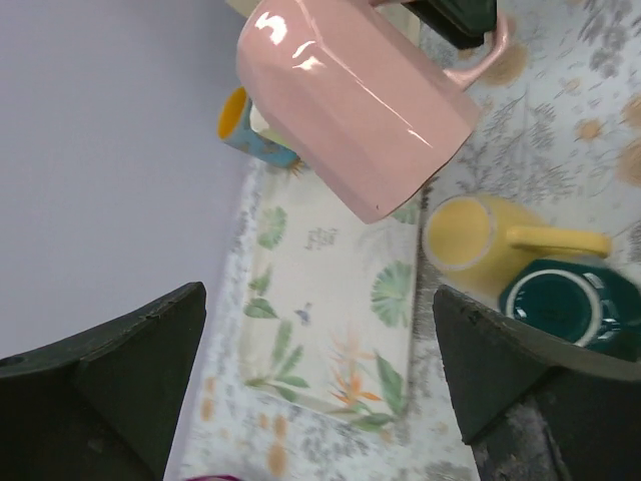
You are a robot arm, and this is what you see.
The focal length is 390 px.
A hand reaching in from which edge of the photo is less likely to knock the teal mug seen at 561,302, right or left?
left

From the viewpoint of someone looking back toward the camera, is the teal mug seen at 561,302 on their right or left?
left

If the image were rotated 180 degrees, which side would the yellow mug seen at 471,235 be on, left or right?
left

